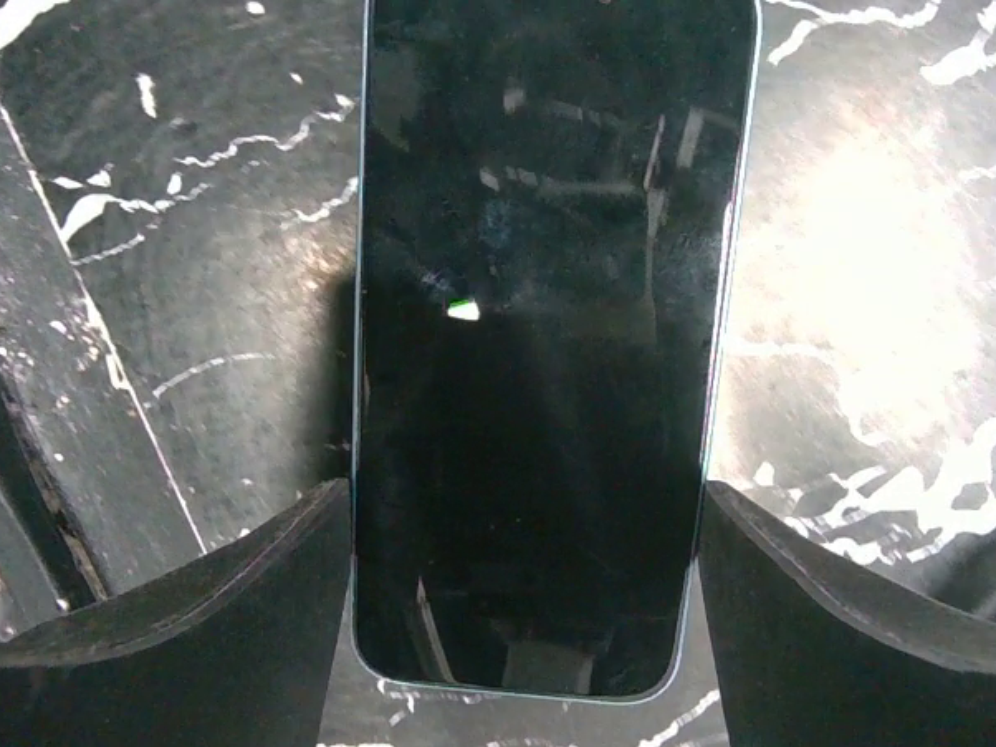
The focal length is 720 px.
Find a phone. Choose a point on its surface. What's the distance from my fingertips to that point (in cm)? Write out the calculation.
Where the fingertips would meet: at (527, 501), depth: about 14.9 cm
Phone: at (556, 111), depth: about 12.6 cm
Ahead = object depth - fingertip depth = 12.6 - 14.9 = -2.3 cm
Right of the fingertips: about 0.5 cm
Down from the fingertips: about -7.2 cm
Straight-line distance = sqrt(ahead^2 + right^2 + down^2) = sqrt((-2.3)^2 + 0.5^2 + (-7.2)^2) = 7.6 cm
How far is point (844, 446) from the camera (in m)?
0.161
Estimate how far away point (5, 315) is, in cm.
14.7
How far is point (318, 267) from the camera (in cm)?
14.5
